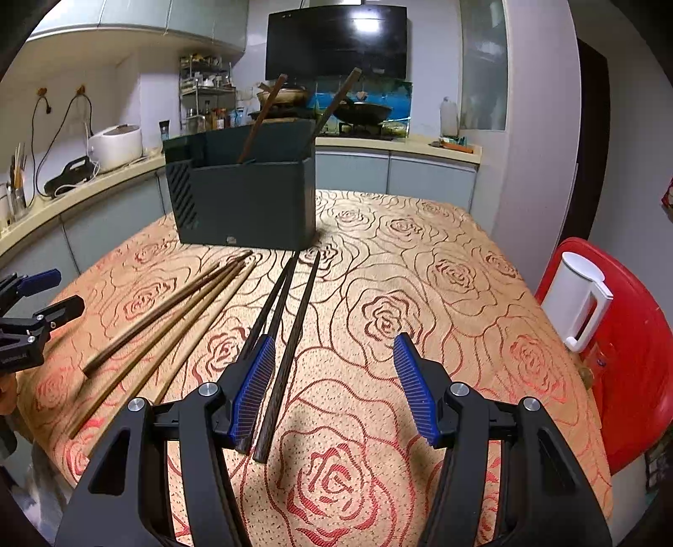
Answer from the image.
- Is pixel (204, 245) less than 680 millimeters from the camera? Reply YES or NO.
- YES
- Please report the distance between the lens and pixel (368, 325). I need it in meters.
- 0.220 meters
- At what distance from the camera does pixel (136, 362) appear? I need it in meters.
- 0.163 meters
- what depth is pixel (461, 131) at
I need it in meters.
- 1.154 meters
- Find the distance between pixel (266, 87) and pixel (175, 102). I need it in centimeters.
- 60.9 centimeters
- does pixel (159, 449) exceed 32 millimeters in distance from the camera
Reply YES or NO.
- YES
